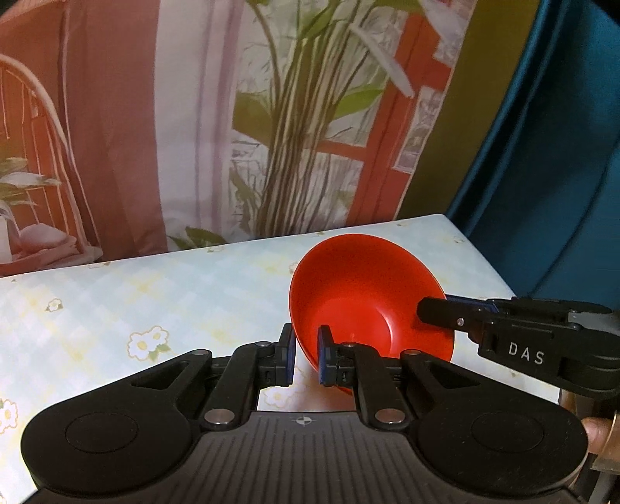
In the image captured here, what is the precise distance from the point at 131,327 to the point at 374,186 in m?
0.36

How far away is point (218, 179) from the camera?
0.33 m

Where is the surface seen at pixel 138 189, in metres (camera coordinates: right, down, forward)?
(-0.196, -0.082, 0.299)

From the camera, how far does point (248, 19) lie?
0.20 m

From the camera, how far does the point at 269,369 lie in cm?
9.5

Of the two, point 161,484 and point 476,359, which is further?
point 476,359

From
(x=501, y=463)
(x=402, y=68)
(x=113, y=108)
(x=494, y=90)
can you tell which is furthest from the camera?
(x=494, y=90)

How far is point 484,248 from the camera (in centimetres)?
47.5

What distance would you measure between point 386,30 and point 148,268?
1.266ft

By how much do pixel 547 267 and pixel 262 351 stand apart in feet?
1.44

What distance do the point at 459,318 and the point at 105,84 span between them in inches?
14.60

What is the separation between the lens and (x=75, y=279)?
255 millimetres

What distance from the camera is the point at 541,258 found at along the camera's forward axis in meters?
0.33

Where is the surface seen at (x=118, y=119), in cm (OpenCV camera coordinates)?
(-19.1, -14.3, 22.9)

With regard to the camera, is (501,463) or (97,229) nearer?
(501,463)

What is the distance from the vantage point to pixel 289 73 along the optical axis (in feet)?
0.85

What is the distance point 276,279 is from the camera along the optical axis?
316mm

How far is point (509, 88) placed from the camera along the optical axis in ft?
1.24

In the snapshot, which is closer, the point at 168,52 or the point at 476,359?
the point at 168,52

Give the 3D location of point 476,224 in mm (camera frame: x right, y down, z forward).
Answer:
(356, -68, 515)

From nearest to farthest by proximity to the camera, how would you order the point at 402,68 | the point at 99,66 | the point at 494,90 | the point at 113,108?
the point at 99,66
the point at 113,108
the point at 402,68
the point at 494,90

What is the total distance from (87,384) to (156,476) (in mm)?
225

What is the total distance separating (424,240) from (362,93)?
23.8 centimetres
